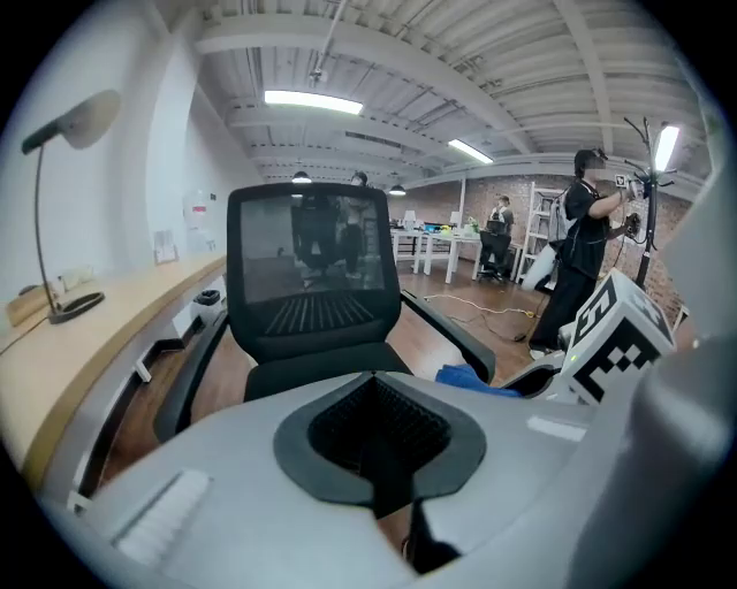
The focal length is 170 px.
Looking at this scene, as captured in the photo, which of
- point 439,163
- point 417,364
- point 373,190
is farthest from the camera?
point 439,163

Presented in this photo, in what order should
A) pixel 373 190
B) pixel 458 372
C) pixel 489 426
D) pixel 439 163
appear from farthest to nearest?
1. pixel 439 163
2. pixel 373 190
3. pixel 458 372
4. pixel 489 426

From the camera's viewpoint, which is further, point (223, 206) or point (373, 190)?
point (223, 206)

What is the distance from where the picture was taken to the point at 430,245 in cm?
292.7

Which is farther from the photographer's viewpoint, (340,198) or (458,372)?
(340,198)

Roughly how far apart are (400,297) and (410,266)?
3224 mm

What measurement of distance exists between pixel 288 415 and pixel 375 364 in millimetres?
506

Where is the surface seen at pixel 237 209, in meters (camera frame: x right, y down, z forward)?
(-0.364, -0.222, 0.389)

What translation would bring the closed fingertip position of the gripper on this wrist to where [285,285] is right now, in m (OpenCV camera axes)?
(-0.235, -0.064, 0.331)

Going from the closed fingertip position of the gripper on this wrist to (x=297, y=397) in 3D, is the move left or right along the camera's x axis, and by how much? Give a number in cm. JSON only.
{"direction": "left", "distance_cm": 4.4}

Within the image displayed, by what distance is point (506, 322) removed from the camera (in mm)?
1582

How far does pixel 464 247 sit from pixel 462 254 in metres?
0.21

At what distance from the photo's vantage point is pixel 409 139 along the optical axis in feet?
10.19

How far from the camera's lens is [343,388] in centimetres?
8.6

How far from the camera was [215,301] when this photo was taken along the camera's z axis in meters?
1.28

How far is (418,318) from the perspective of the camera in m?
1.68

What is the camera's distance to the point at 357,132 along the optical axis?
9.074 feet

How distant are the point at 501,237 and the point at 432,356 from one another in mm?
2455

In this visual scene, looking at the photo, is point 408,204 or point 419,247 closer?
point 419,247

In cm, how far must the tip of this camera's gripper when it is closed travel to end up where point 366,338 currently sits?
48.8

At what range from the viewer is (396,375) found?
100 mm

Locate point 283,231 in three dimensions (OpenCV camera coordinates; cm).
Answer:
(-23.5, -16.0, 43.8)

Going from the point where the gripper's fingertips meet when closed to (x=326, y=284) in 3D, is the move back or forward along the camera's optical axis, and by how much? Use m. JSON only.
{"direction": "forward", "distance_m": 0.374}

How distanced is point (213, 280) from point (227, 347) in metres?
0.98

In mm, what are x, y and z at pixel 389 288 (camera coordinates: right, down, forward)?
(62, -5, 523)

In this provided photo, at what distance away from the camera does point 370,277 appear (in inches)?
20.21

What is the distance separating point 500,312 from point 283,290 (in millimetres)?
2292
